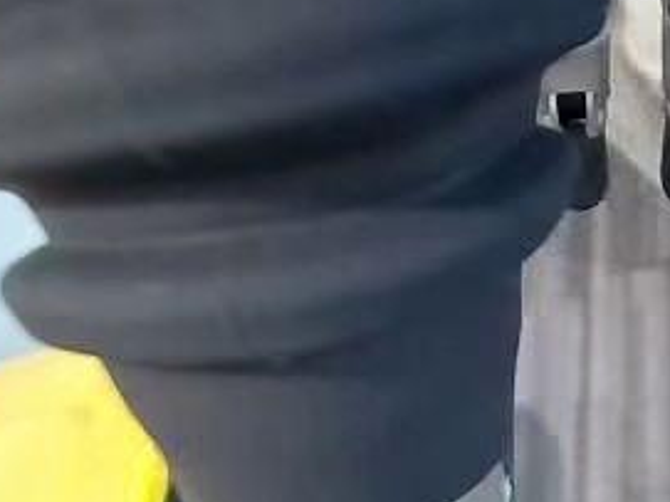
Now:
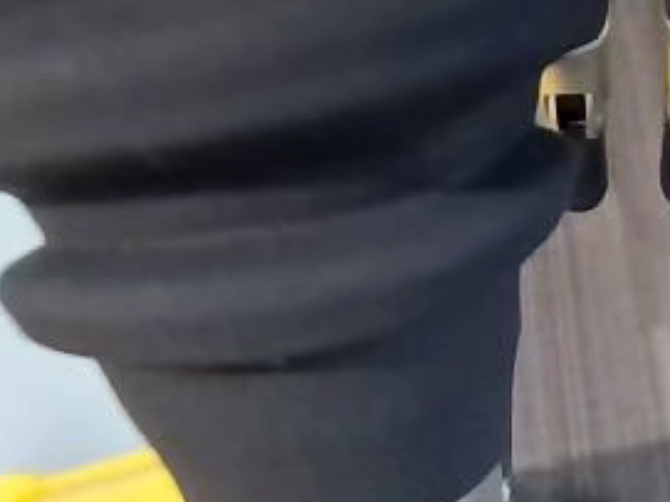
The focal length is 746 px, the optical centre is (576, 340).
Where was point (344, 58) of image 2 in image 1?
on the gripper
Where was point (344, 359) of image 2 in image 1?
on the gripper
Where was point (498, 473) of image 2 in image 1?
on the gripper
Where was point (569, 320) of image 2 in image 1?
hidden
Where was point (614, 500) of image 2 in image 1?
hidden
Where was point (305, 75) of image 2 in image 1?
on the gripper
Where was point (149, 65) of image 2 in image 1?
on the gripper
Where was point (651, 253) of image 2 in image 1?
hidden
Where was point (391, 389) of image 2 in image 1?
on the gripper
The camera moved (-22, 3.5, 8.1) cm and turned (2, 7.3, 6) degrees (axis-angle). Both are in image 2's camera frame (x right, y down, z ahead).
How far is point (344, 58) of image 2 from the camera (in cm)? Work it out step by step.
Match in image 1: it moves with the camera, so can't triangulate
Depth by eye: about 4.3 cm
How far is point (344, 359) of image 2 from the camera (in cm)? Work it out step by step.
Match in image 1: it moves with the camera, so can't triangulate
Depth by eye: about 5.5 cm
